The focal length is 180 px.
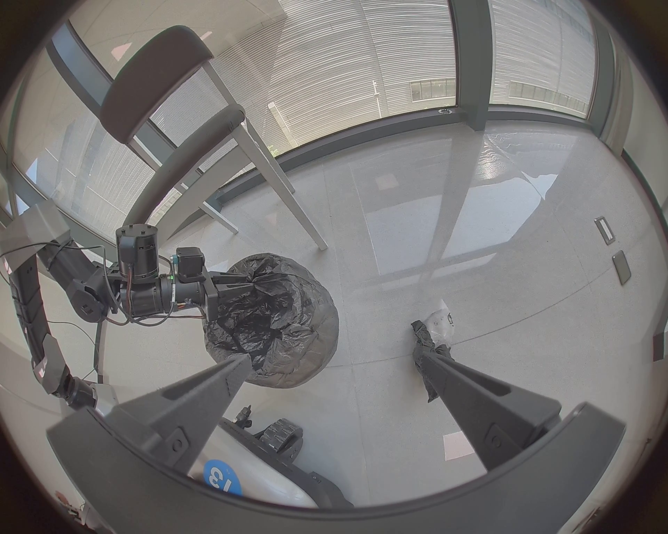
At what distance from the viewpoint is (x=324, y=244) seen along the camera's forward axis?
564mm

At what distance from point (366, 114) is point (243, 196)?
2.559 feet

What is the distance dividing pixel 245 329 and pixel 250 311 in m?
0.044

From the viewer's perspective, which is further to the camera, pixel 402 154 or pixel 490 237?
pixel 402 154

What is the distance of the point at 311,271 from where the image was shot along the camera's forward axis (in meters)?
0.572

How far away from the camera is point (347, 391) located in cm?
39.7

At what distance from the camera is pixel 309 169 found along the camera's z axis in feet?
2.635

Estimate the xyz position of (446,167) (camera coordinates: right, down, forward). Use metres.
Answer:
(0.428, -0.374, 0.556)

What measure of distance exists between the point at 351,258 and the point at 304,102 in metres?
0.731

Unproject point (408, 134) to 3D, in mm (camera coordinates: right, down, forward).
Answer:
(357, -623, 691)

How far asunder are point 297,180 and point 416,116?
0.654 metres

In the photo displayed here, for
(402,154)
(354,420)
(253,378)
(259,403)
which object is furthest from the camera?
(402,154)

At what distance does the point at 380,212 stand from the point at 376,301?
0.960 feet

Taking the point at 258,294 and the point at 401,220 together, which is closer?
the point at 258,294

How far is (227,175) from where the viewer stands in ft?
0.934

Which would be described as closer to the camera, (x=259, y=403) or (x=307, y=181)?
(x=259, y=403)

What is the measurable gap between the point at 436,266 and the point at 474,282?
0.370 feet

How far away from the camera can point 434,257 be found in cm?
45.7

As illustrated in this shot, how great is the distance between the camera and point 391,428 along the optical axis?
1.067 feet

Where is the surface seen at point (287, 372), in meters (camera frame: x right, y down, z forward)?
(-0.070, 0.160, 0.246)

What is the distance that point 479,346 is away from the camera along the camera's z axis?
1.094 feet

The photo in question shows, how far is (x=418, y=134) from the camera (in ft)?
2.215

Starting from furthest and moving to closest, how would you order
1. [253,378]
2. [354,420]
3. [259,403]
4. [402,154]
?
[402,154]
[259,403]
[354,420]
[253,378]
